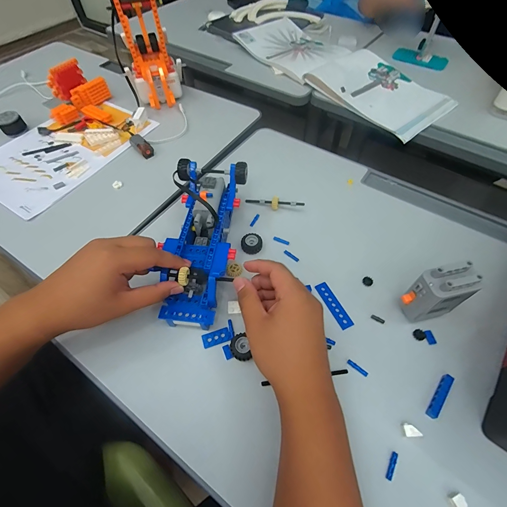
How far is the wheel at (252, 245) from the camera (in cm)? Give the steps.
Endpoints: (251, 232), (251, 255)
True span ≈ 3.1 cm
Apparent span = 255 − 232 = 23 px
Focal length ≈ 290 px
Distance from the camera = focal length × true span ÷ apparent span = 290 × 3.1 ÷ 23 = 39.1 cm
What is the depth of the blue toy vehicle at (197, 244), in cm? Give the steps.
Endpoints: (195, 162), (169, 325)
True span ≈ 21.0 cm
Apparent span = √((195 − 169)² + (325 − 162)²) = 165 px
Distance from the camera = focal length × true span ÷ apparent span = 290 × 21.0 ÷ 165 = 36.9 cm
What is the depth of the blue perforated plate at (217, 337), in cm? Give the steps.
Endpoints: (202, 342), (231, 333)
True span ≈ 3.6 cm
Apparent span = √((231 − 202)² + (342 − 333)²) = 30 px
Distance from the camera = focal length × true span ÷ apparent span = 290 × 3.6 ÷ 30 = 34.8 cm
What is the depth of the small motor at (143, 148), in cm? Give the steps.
Endpoints: (131, 135), (153, 156)
True span ≈ 5.5 cm
Apparent span = √((153 − 131)² + (156 − 135)²) = 30 px
Distance from the camera = focal length × true span ÷ apparent span = 290 × 5.5 ÷ 30 = 53.2 cm
